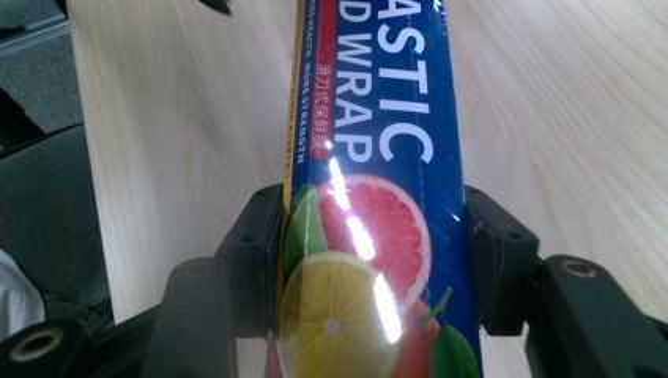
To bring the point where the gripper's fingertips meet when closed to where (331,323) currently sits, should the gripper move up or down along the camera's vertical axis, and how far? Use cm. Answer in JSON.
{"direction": "down", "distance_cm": 1.8}

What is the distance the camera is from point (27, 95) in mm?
1036

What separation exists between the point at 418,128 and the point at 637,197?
0.652 ft

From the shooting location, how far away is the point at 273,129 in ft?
0.73

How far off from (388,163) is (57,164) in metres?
0.37

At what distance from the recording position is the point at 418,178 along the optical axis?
0.07m

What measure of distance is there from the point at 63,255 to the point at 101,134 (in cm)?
14.2

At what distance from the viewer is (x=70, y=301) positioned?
0.29 meters

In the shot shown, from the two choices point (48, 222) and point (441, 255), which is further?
point (48, 222)

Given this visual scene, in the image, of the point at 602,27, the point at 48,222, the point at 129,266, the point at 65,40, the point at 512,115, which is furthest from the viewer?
the point at 65,40

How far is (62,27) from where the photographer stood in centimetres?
111.6

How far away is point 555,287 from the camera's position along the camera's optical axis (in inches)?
2.44

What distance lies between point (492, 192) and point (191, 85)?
20.9 cm

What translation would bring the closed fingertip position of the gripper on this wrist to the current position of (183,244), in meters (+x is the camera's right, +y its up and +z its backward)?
(-0.095, -0.024, -0.084)

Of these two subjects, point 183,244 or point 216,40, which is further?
point 216,40

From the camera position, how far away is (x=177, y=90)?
236mm

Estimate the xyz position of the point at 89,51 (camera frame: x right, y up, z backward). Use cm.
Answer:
(-18.1, 10.3, -25.2)

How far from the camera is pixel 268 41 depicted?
0.813 ft

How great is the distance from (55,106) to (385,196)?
1290 mm

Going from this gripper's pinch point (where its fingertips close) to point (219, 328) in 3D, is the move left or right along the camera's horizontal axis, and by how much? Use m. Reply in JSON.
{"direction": "left", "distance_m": 0.027}

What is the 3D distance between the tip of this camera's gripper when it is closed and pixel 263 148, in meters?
0.12

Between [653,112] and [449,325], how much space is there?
243 millimetres

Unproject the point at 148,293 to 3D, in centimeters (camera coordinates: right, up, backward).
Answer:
(-10.1, -5.7, -18.8)

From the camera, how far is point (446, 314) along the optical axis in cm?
7.0

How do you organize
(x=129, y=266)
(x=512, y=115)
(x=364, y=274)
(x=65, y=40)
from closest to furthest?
(x=364, y=274), (x=129, y=266), (x=512, y=115), (x=65, y=40)

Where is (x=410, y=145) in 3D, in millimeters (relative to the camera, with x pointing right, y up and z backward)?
(17, 10, -74)
